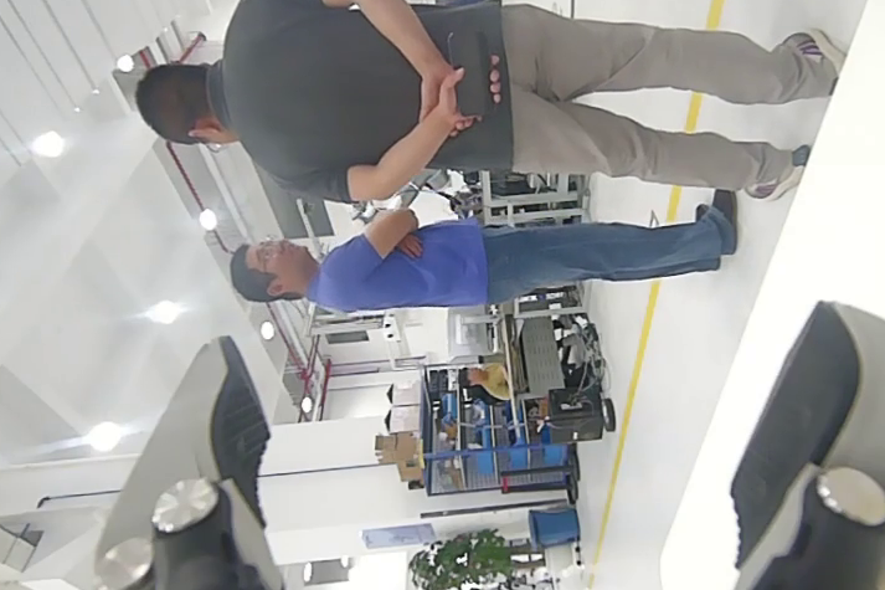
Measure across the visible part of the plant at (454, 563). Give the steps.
Physical size ≈ 111.5 cm
Endpoints: (410, 578), (510, 546)
Apparent size = √((510 - 410)² + (578 - 546)²) = 105 px
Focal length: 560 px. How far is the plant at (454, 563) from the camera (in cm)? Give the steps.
Distance = focal length · physical size / apparent size = 560 · 111.5 / 105 = 594.7 cm
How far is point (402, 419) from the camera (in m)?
5.493
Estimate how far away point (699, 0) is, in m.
2.041
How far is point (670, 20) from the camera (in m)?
2.333
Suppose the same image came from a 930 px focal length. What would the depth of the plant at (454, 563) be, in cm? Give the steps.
Distance = focal length · physical size / apparent size = 930 · 111.5 / 105 = 987.6 cm
